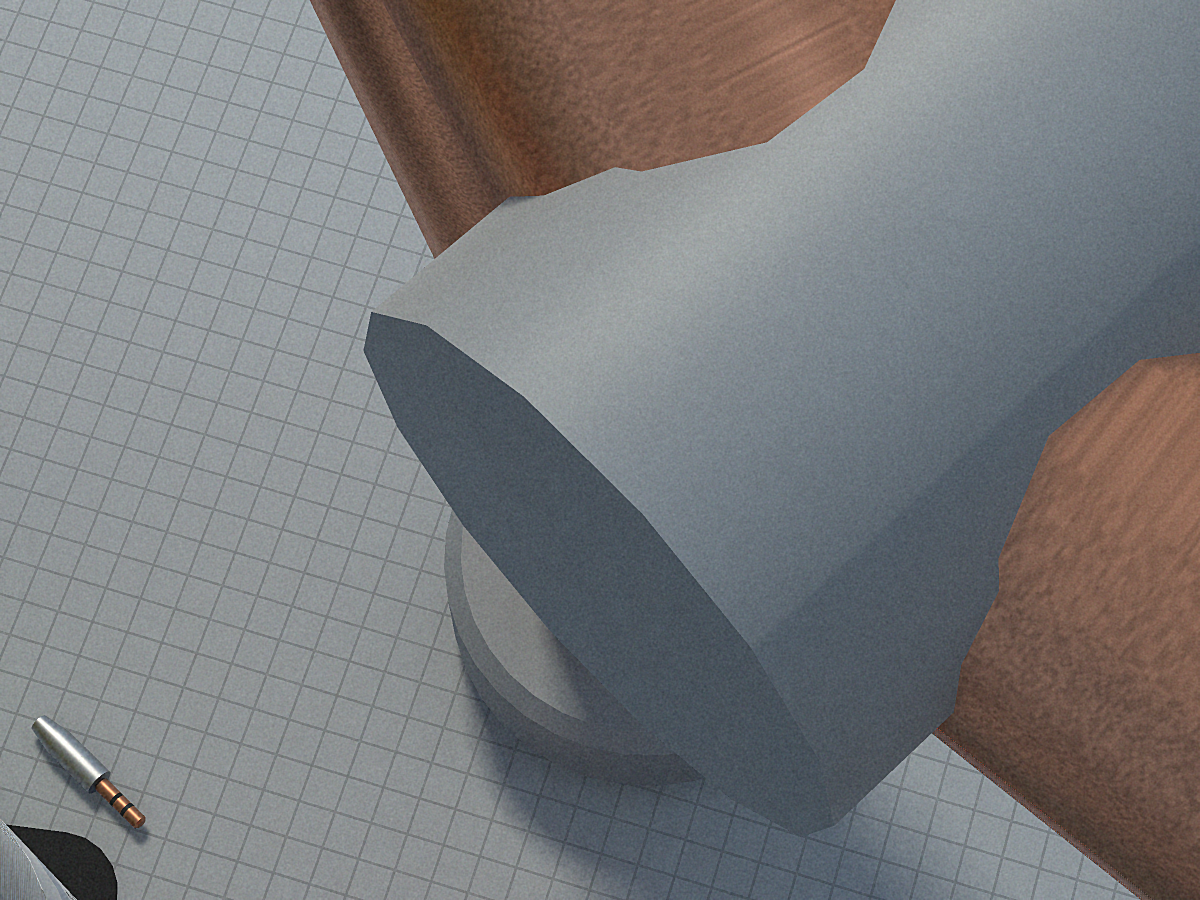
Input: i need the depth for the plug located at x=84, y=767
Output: 59.6 centimetres
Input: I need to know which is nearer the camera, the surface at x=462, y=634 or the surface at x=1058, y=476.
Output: The surface at x=1058, y=476
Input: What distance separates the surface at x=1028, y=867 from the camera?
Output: 59.3 centimetres
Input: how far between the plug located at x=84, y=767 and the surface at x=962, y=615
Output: 38.4 centimetres
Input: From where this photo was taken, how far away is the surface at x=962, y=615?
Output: 24.8 centimetres
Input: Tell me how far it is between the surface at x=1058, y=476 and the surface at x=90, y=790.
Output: 39.2 centimetres
